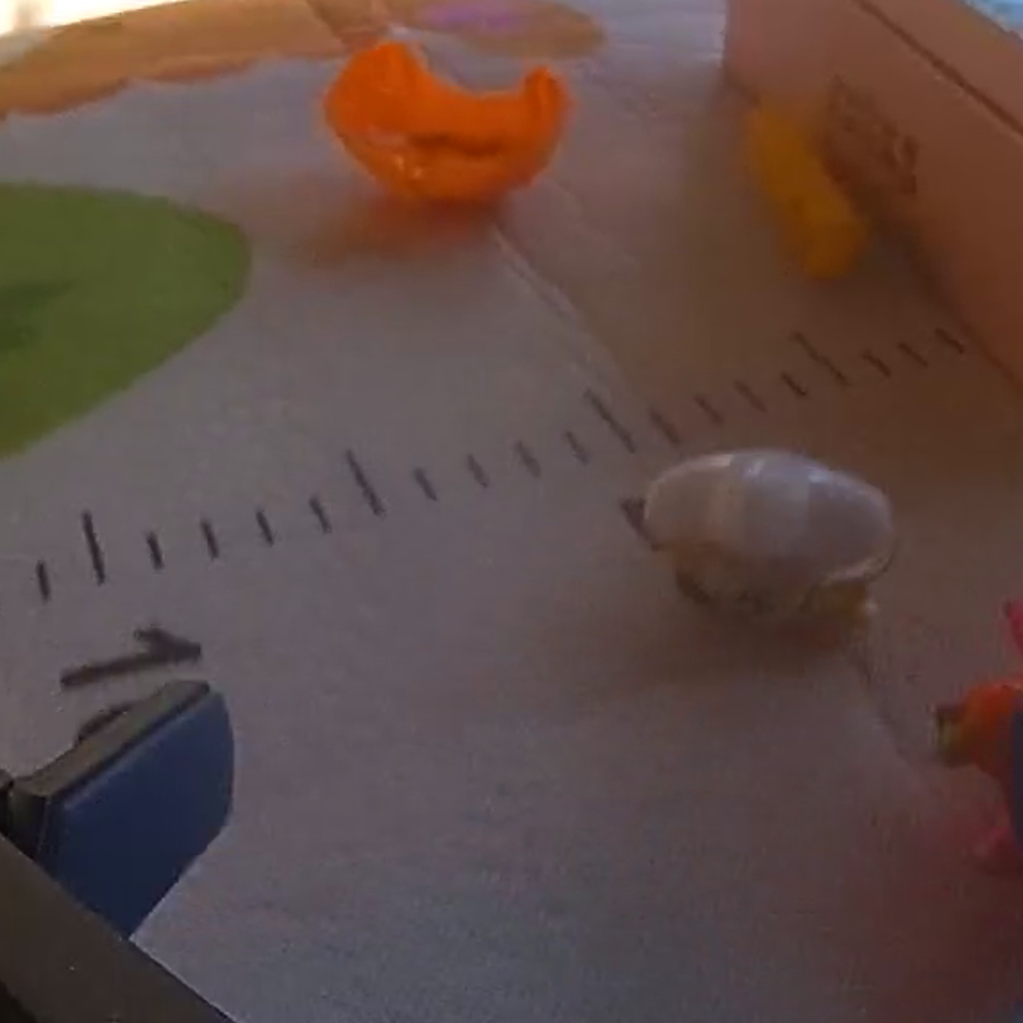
With the gripper at the image centre, which of its sides is less likely to bump the yellow block near <803, 197>, right or left?

left

In a left-to-right mirrored copy of this picture, which half holds the yellow block near <803, 197>: right or left?

left

